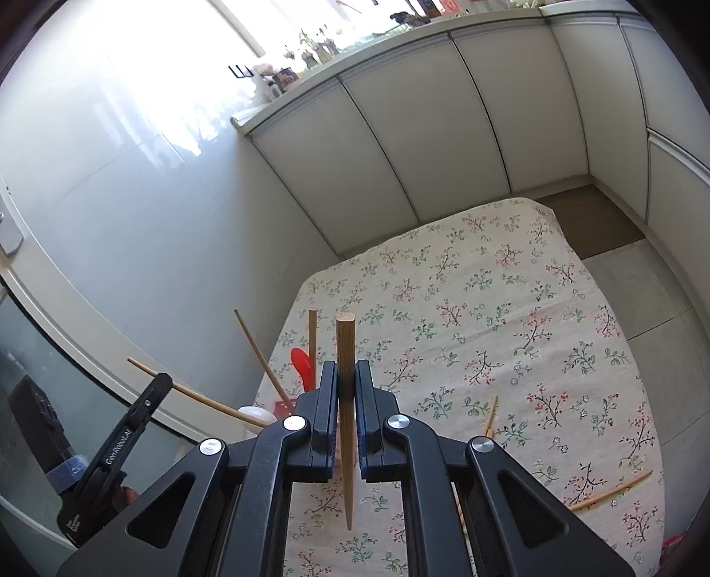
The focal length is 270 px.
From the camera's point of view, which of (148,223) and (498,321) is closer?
(498,321)

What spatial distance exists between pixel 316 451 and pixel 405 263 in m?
0.512

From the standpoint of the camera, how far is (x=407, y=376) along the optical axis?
38.4 centimetres

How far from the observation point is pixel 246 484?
4.7cm

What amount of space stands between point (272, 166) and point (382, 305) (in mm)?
775

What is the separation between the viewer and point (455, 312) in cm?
40.9

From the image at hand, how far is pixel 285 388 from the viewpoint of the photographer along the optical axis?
48.8 centimetres

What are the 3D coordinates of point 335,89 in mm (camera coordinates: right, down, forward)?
(-36, -694, 704)

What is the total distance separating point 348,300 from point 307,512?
16.14 inches

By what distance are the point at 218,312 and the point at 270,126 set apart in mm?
694

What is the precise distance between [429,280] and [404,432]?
1.455 ft

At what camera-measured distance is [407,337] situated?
431 mm

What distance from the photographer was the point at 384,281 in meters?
0.549

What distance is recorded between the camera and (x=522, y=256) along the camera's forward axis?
15.56 inches

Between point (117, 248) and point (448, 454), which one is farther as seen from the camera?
point (117, 248)

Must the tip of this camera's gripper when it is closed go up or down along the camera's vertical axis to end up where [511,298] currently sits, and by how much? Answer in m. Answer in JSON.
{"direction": "up", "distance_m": 0.039}

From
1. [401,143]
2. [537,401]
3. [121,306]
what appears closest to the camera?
[537,401]

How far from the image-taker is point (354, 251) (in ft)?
3.972

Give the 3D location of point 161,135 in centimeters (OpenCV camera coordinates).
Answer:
(-51.1, -45.4, 52.0)

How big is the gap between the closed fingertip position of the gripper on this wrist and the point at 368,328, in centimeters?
36.1

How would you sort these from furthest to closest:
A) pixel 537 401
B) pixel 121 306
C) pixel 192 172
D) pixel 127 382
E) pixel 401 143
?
pixel 401 143
pixel 192 172
pixel 121 306
pixel 127 382
pixel 537 401

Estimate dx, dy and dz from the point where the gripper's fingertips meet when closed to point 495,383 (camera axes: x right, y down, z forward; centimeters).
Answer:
(18.7, 6.9, 16.7)

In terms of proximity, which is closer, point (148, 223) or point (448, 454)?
point (448, 454)

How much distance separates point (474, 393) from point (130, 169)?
81.0 centimetres

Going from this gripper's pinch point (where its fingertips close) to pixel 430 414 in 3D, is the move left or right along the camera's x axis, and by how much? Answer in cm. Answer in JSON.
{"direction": "right", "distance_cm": 10.7}

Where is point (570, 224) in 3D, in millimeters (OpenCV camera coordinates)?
(820, -275, 719)

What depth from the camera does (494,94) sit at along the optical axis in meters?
0.608
